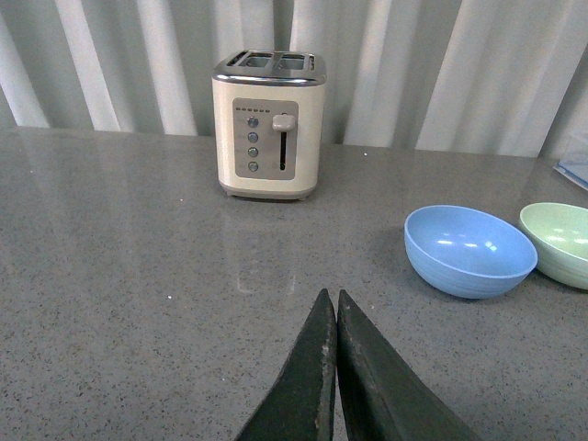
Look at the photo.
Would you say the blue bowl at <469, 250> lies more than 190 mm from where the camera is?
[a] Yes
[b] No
[a] Yes

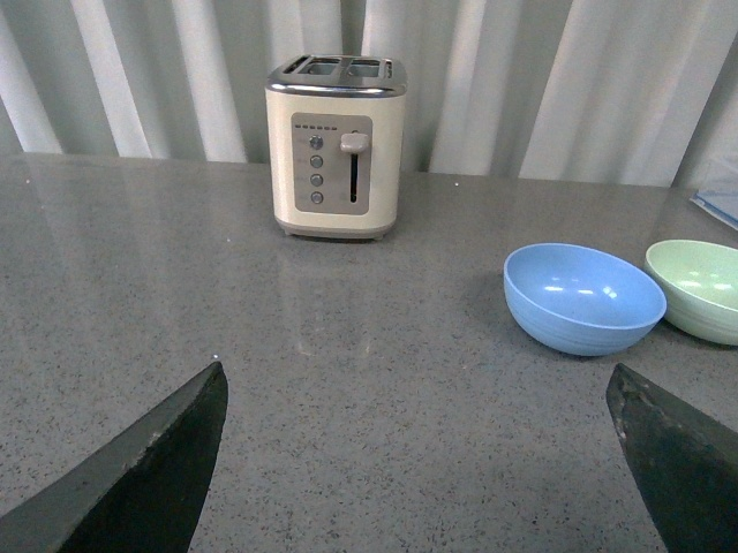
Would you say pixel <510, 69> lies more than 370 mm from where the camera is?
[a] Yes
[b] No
[a] Yes

